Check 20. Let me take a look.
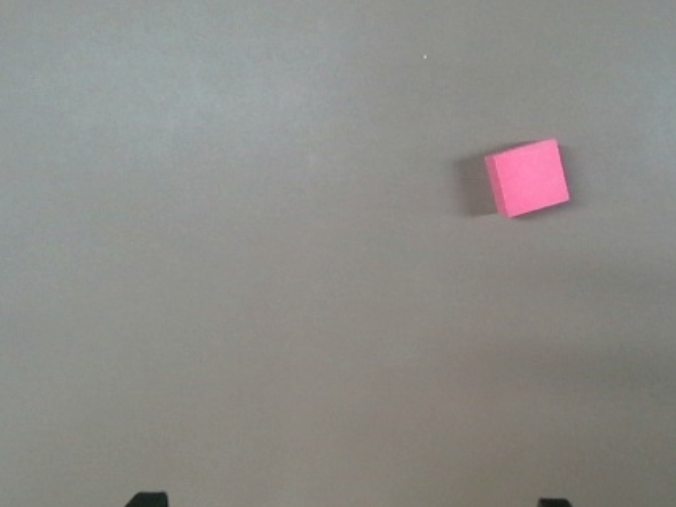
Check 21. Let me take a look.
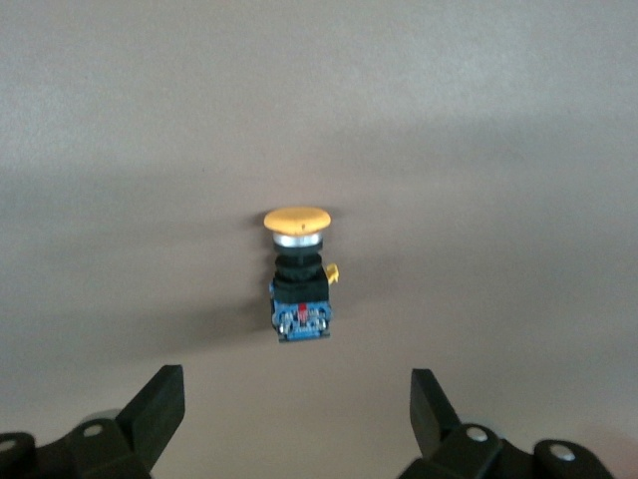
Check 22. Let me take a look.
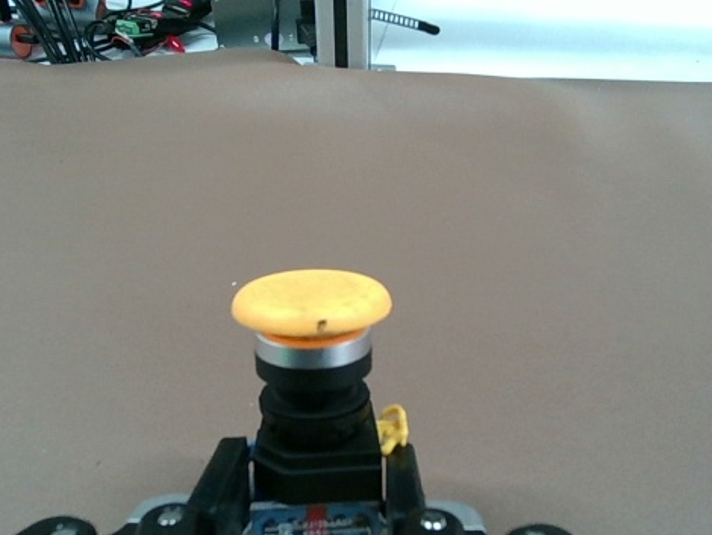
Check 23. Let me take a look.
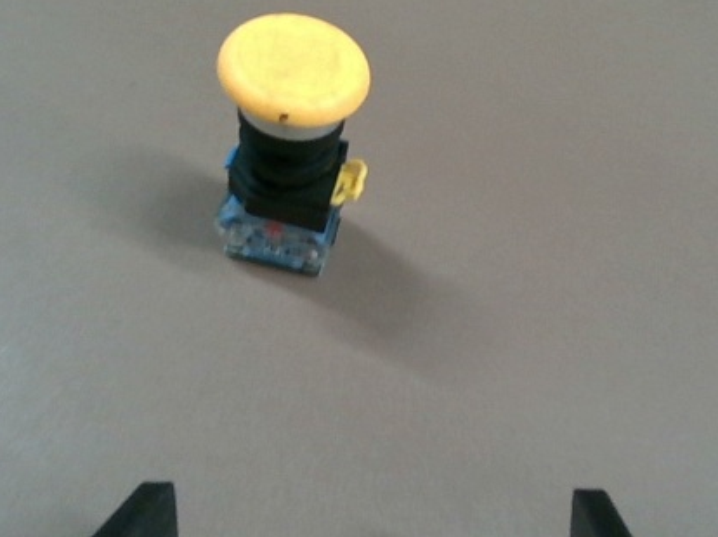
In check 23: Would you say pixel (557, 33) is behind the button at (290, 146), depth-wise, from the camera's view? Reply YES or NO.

YES

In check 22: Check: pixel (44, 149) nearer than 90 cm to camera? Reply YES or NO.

YES

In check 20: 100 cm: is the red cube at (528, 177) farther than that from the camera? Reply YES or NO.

NO

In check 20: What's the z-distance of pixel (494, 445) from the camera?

From the lens, pixel (494, 445) is about 66.8 cm away.

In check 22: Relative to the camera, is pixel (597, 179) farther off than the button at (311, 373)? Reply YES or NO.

YES

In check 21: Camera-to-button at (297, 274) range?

The button at (297, 274) appears at a camera distance of 22.5 cm.

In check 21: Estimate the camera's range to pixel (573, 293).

The range from the camera to pixel (573, 293) is 29.3 cm.

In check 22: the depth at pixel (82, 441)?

In camera coordinates, pixel (82, 441) has a depth of 21.1 cm.

